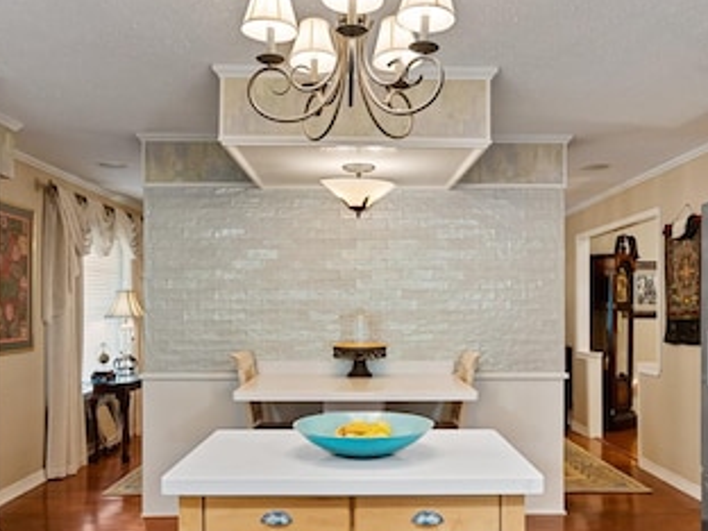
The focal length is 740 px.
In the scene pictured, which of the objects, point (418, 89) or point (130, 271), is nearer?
point (418, 89)

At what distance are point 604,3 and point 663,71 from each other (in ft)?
3.07

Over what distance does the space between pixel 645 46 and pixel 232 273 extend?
2865mm

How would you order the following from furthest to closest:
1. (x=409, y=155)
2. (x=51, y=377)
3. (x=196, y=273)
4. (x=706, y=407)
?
(x=51, y=377) > (x=196, y=273) > (x=409, y=155) > (x=706, y=407)

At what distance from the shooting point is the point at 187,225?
4.98m

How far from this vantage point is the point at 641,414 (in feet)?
20.2

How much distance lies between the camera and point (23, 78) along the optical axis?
3.77 m

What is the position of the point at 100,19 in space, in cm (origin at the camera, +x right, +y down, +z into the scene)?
(-100, -97, 304)

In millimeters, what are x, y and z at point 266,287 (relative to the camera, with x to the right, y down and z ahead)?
(-579, 152, 4973)

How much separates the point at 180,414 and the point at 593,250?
5.65 m

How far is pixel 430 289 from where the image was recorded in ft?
16.4

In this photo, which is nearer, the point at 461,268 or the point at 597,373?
the point at 461,268

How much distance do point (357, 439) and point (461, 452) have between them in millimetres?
336

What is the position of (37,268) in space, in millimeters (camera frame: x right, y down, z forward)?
(-2422, 38, 5778)

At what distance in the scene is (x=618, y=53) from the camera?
335 cm

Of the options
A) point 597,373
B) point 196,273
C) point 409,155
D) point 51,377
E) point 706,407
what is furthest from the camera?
point 597,373

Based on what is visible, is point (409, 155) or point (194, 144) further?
point (194, 144)

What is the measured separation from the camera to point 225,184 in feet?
16.3

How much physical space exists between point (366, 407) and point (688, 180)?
316 centimetres

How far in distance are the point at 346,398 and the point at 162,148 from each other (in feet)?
7.52

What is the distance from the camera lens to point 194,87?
390cm

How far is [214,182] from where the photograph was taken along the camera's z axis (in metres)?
4.97

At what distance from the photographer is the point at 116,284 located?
7.57 m
